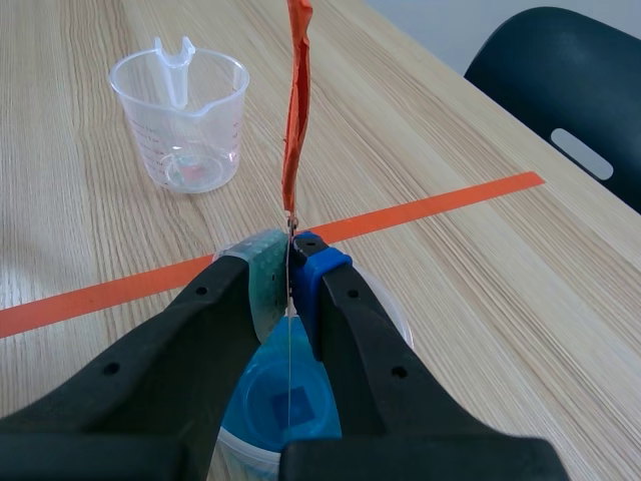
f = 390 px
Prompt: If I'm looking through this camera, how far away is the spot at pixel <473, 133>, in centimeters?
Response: I'd estimate 45 centimeters.

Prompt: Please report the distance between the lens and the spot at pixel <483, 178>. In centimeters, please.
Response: 40 centimeters.

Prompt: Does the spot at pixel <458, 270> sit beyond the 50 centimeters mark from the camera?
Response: No

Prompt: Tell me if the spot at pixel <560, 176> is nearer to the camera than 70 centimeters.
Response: Yes

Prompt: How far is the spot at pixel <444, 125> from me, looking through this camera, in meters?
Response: The spot at pixel <444, 125> sits about 0.45 meters away.

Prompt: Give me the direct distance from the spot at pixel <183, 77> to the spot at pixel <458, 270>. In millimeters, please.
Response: Roughly 267 millimeters.

